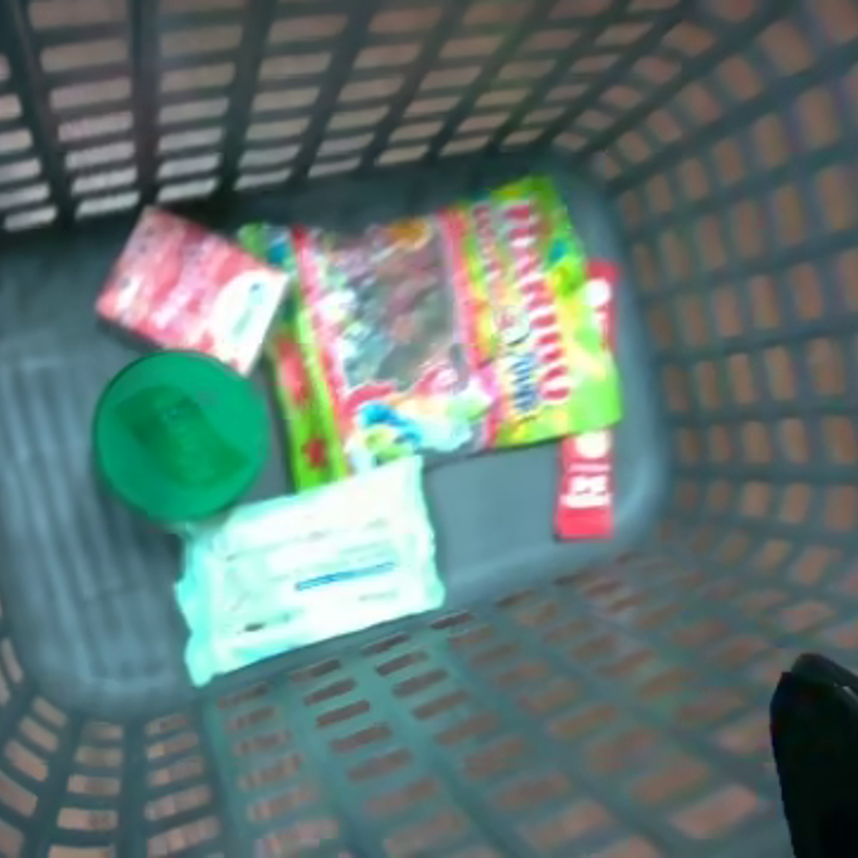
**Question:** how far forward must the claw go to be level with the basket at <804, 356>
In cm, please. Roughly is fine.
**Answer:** roughly 26 centimeters

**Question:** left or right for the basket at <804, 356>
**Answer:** right

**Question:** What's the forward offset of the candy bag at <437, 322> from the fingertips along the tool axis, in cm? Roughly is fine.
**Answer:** roughly 30 centimeters

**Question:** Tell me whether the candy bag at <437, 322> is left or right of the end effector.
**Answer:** right

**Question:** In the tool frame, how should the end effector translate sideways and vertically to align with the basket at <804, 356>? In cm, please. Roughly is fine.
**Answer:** right: 19 centimeters, down: 5 centimeters

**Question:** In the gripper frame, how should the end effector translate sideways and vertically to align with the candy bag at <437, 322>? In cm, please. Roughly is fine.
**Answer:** right: 3 centimeters, down: 5 centimeters

